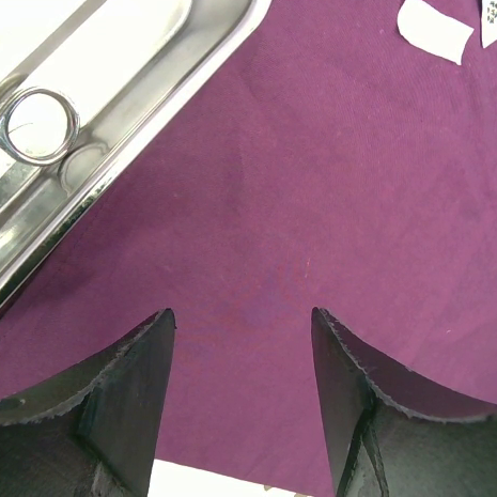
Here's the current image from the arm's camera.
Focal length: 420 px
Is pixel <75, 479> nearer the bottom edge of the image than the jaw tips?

Yes.

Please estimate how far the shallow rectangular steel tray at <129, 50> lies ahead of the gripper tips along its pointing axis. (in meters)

It's 0.082 m.

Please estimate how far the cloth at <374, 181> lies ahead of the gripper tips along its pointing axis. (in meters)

It's 0.128 m.

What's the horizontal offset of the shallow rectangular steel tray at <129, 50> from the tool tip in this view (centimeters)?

From here, 4.4 cm to the left.

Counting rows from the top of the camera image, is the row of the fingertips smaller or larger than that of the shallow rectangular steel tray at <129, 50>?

The row number is larger for the fingertips.

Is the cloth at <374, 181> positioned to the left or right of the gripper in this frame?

The cloth at <374, 181>? right.

